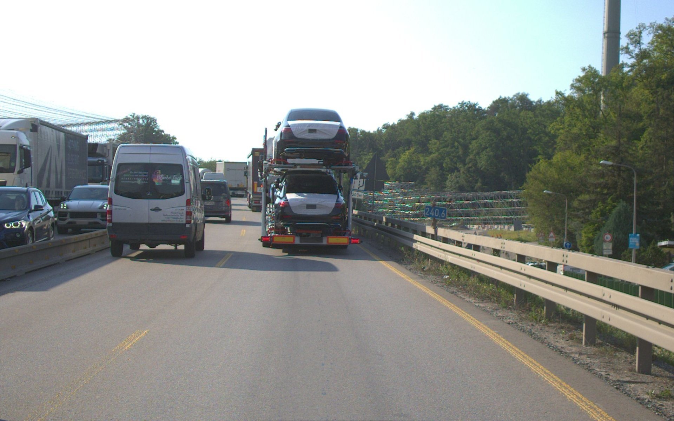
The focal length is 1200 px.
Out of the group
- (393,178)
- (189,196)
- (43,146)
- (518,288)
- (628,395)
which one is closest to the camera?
(628,395)

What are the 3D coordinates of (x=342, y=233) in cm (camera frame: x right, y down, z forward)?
(19, 71, 3135)

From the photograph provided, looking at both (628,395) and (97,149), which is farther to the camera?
(97,149)

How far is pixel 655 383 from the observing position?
9.96 meters

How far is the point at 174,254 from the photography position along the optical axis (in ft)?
93.8

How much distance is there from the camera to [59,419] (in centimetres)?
804

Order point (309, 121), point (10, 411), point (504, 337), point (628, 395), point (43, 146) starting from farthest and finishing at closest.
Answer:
point (43, 146)
point (309, 121)
point (504, 337)
point (628, 395)
point (10, 411)

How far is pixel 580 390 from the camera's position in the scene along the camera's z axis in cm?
935

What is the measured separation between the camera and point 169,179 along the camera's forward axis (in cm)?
2661

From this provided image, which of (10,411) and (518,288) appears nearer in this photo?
(10,411)

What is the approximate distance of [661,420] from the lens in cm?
812

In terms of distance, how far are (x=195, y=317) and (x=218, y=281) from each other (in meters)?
5.92

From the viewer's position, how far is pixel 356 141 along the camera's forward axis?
2971 centimetres

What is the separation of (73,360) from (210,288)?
309 inches

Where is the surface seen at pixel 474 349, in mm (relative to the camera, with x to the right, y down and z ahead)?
(1365, 1391, 11772)

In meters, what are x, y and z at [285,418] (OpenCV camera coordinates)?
(-0.34, 1.46, 8.33)

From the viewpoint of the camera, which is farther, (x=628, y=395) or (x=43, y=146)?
(x=43, y=146)

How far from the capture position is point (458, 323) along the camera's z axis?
46.0 ft

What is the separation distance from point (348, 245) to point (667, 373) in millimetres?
19746

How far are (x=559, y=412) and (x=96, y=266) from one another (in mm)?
16889

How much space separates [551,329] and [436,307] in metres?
2.60

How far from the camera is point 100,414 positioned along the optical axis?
324 inches

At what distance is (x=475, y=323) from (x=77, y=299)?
5.92m
